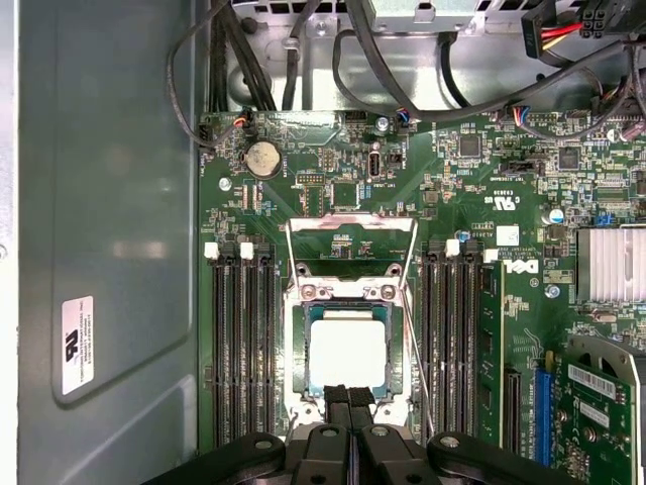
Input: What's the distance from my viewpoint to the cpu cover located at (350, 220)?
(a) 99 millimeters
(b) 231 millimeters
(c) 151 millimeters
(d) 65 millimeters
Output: b
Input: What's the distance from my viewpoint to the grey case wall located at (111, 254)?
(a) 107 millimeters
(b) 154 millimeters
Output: b
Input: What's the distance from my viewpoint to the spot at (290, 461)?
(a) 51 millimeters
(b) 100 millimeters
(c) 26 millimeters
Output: b
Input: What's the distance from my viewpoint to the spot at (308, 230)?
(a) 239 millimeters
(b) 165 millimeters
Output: a
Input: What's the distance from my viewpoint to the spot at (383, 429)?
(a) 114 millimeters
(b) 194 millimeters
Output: a
